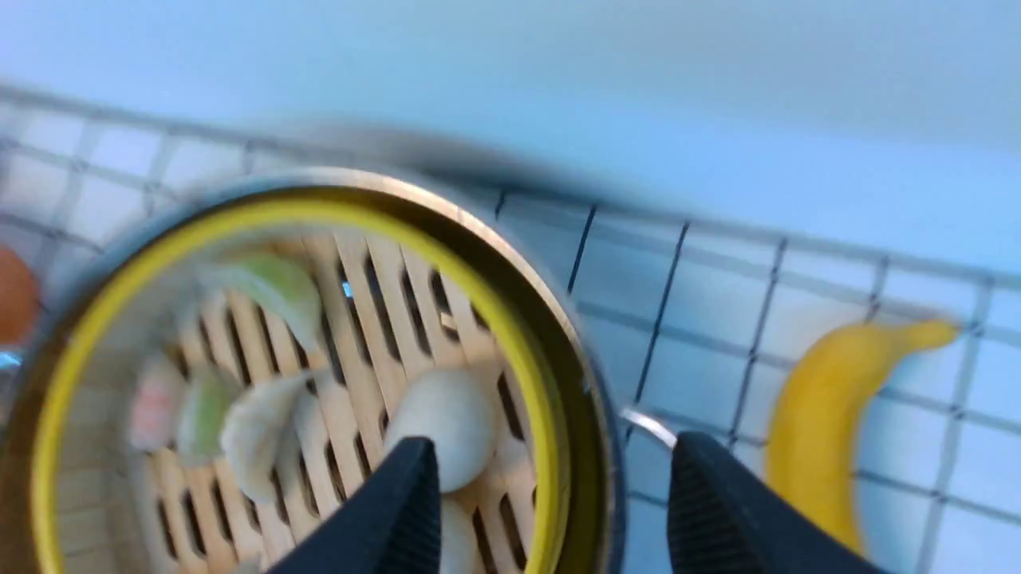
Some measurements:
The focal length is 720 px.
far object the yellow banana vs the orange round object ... the orange round object
